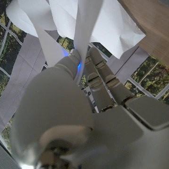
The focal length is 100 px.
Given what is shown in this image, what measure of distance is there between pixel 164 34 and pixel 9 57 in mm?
670

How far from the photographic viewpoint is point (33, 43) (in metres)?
0.50

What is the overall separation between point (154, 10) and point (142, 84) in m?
0.27

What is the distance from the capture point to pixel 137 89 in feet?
1.34

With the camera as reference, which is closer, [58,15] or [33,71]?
[58,15]

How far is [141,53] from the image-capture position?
39.9 cm

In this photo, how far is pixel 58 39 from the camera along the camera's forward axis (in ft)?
1.52

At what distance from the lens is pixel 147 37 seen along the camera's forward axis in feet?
0.93

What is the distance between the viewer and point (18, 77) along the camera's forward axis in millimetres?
565

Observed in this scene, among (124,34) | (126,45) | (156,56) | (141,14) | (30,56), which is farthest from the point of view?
(30,56)

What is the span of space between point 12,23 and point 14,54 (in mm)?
141

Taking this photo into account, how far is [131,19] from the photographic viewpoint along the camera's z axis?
0.767 feet

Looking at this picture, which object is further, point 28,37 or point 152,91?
point 28,37

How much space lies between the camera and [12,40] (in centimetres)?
53.0

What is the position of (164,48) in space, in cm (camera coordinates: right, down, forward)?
(19.8, -8.2, 27.7)

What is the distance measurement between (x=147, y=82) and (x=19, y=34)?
62.0 cm

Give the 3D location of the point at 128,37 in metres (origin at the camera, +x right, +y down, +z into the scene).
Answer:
(0.102, -0.102, 0.256)

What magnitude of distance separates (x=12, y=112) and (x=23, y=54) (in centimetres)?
31.2

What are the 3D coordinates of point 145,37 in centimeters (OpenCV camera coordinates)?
(15.9, -11.4, 29.1)

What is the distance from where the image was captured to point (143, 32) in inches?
10.64

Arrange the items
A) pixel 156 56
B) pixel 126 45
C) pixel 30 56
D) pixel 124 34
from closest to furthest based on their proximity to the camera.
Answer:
1. pixel 124 34
2. pixel 126 45
3. pixel 156 56
4. pixel 30 56

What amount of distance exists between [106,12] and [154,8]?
0.265 feet
